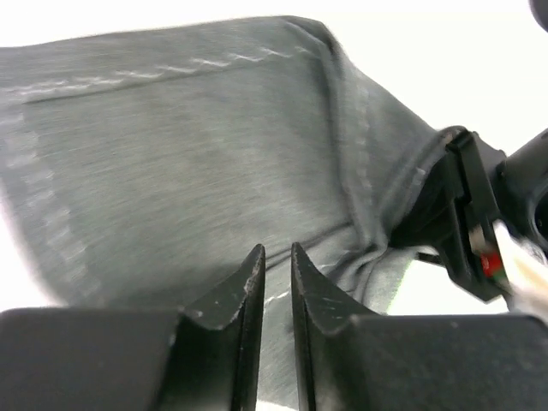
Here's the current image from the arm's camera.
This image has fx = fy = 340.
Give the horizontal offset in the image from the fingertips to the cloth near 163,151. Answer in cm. left by 7.1cm
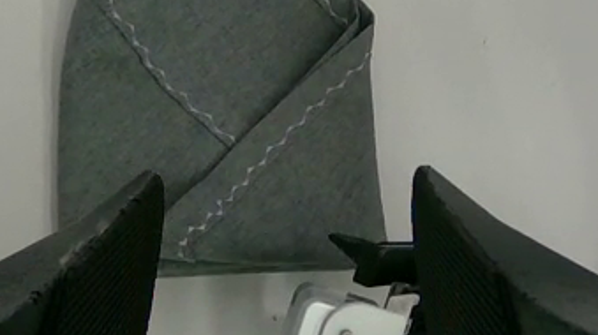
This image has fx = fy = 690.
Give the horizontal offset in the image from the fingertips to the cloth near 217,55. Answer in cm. left by 4.9cm
